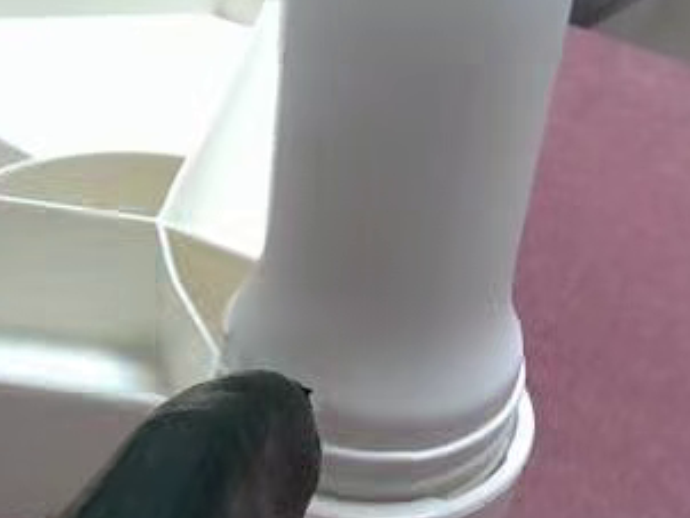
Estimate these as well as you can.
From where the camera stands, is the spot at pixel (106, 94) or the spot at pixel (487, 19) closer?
the spot at pixel (487, 19)
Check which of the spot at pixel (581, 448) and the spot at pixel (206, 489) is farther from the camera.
the spot at pixel (581, 448)
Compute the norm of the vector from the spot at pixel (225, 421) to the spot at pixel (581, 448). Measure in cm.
about 15.1 cm
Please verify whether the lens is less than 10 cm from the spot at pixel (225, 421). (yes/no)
yes
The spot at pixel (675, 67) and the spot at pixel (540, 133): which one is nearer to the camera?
the spot at pixel (540, 133)
